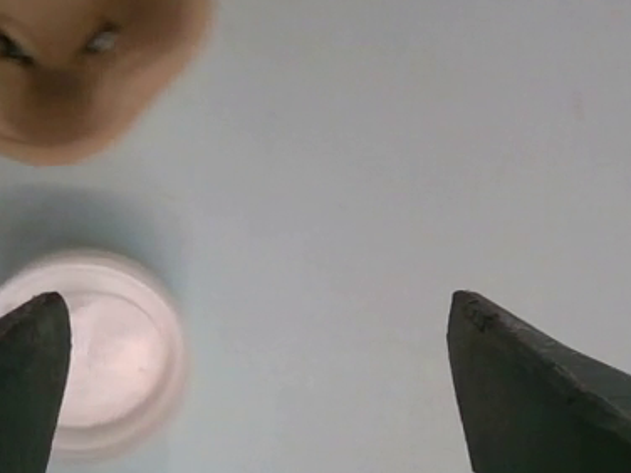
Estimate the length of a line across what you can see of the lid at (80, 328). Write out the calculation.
Real size ≈ 9.3 cm
Endpoints: (36, 262), (151, 434)
Size in pixels = √((151 − 36)² + (434 − 262)²) = 207 px
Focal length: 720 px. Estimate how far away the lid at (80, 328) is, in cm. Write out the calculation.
Depth = focal length × real size / size in pixels = 720 × 9.3 / 207 = 32.3 cm
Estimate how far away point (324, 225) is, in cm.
35.1
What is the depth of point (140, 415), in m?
0.324
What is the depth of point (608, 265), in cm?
37.4
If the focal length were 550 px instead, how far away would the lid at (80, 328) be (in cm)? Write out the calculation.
Depth = focal length × real size / size in pixels = 550 × 9.3 / 207 = 24.7 cm
